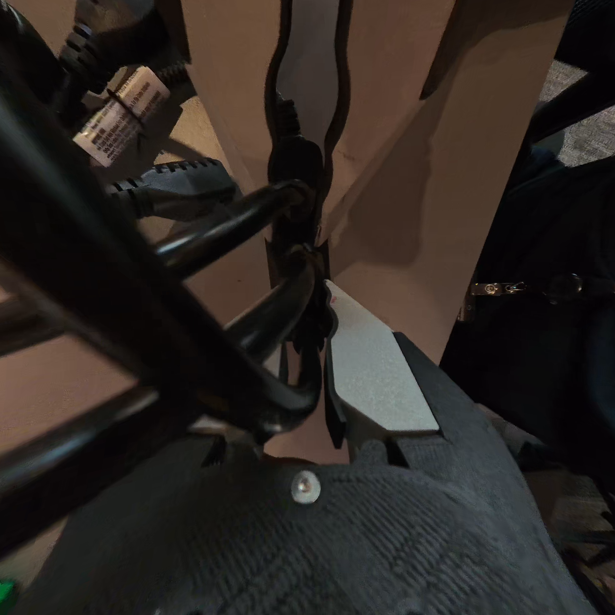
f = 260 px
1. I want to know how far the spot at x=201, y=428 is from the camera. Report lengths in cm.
approx. 6.4 cm
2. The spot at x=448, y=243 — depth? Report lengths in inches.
approx. 7.6 in
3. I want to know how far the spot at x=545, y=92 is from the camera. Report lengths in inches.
approx. 33.8 in
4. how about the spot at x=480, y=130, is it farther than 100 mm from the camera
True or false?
true
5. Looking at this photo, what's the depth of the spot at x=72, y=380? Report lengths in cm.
approx. 18.6 cm
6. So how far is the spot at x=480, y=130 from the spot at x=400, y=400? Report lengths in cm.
approx. 20.3 cm
